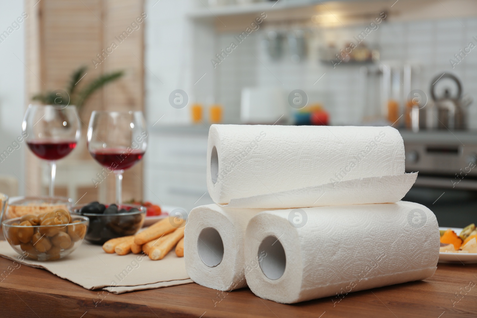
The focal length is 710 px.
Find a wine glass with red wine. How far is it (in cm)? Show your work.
Pixel: (117, 142)
Edges: (116, 111), (119, 205)
Size in pixels = √((119 − 116)² + (205 − 111)²) = 94 px
Physical size ≈ 14.7 cm
Distance = focal length × physical size / size in pixels = 710 × 14.7 / 94 = 111.0 cm
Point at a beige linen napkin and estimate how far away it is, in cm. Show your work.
Pixel: (145, 287)
Edges: (104, 290), (193, 281)
Size in pixels = √((193 − 104)² + (290 − 281)²) = 89 px
Physical size ≈ 10.2 cm
Distance = focal length × physical size / size in pixels = 710 × 10.2 / 89 = 81.4 cm
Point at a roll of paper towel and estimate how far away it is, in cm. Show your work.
Pixel: (305, 166)
Edges: (208, 166), (415, 174)
Size in pixels = √((415 − 208)² + (174 − 166)²) = 207 px
Physical size ≈ 24.7 cm
Distance = focal length × physical size / size in pixels = 710 × 24.7 / 207 = 84.7 cm
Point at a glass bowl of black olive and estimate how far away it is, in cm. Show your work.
Pixel: (110, 220)
Edges: (72, 213), (143, 220)
Size in pixels = √((143 − 72)² + (220 − 213)²) = 71 px
Physical size ≈ 10.7 cm
Distance = focal length × physical size / size in pixels = 710 × 10.7 / 71 = 107.0 cm
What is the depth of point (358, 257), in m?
0.814
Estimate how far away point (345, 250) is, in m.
0.803
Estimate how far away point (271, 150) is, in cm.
84.0
